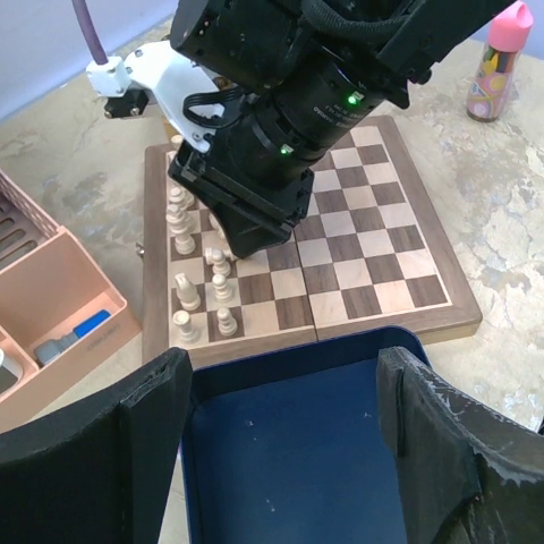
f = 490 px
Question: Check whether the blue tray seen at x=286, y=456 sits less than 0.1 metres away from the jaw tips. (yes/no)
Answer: no

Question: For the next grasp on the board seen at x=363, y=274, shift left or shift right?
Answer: right

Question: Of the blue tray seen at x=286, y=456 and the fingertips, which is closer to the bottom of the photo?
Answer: the blue tray seen at x=286, y=456

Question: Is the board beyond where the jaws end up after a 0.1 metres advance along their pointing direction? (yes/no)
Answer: yes

